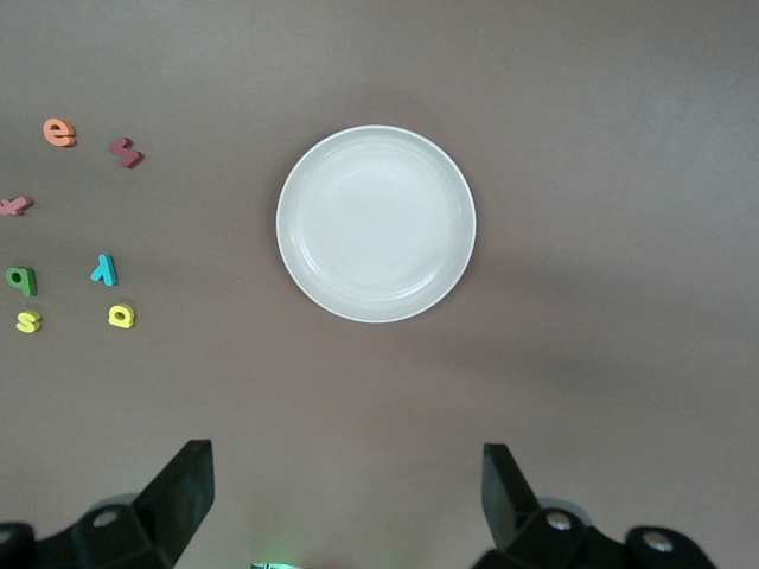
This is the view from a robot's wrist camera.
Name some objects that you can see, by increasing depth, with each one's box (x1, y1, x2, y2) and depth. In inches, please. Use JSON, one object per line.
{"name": "white plate", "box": [276, 126, 476, 322], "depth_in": 18.7}
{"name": "blue letter", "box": [90, 254, 117, 287], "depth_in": 19.5}
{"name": "yellow letter", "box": [15, 309, 42, 333], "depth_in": 20.2}
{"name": "yellow letter", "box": [108, 303, 135, 328], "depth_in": 20.4}

